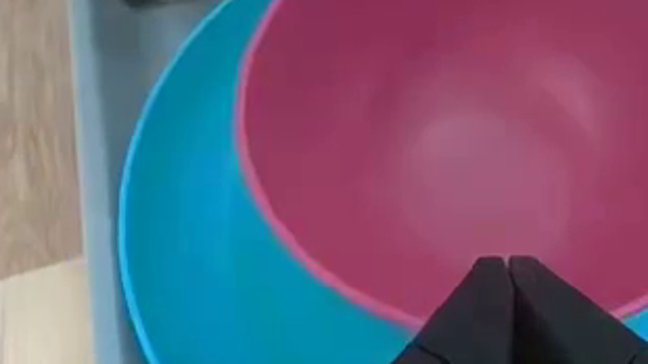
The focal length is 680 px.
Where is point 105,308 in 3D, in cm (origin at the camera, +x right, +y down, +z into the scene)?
(-7.3, 4.3, 24.9)

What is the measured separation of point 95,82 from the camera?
30.6 centimetres

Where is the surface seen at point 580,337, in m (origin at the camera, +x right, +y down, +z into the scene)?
(0.028, 0.017, 0.072)

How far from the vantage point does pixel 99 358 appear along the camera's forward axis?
243 mm

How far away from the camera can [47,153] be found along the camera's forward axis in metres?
0.312

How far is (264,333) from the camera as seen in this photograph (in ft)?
0.805

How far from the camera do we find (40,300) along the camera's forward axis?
0.918 ft

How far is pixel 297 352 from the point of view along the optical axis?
242 millimetres

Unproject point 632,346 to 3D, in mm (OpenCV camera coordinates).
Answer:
(33, 18, 69)

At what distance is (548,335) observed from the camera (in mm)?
75

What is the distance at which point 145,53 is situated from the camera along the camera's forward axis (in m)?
0.325

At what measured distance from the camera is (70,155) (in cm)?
31.0
